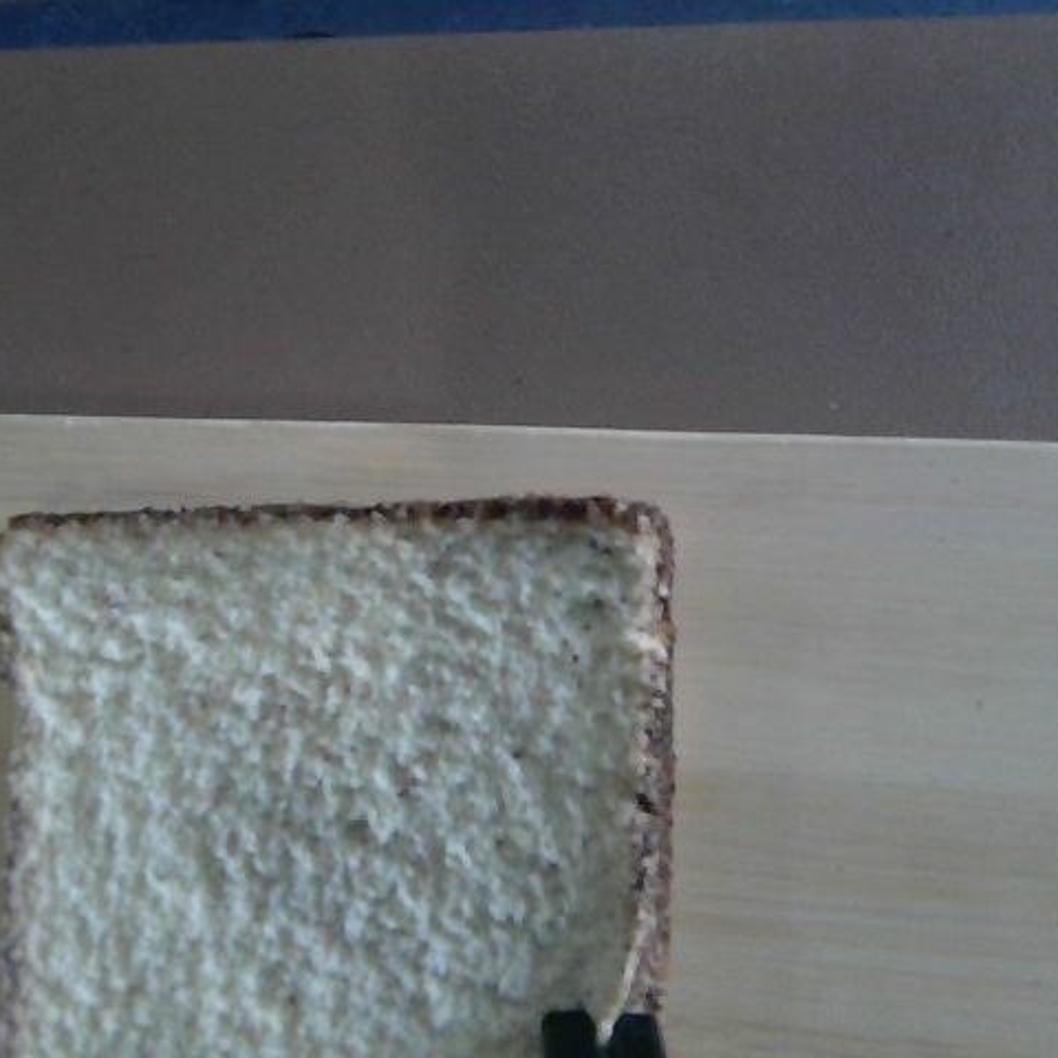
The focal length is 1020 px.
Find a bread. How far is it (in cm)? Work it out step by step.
Pixel: (241, 871)
Edges: (11, 782), (670, 776)
Span in the image = sqrt((670 - 11)^2 + (782 - 776)^2) = 659 px
Actual span: about 9.4 cm
Depth = focal length * actual span / span in the image = 1020 * 9.4 / 659 = 14.5 cm
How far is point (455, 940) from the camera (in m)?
0.141
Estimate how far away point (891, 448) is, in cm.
16.7
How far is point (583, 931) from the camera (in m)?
0.140
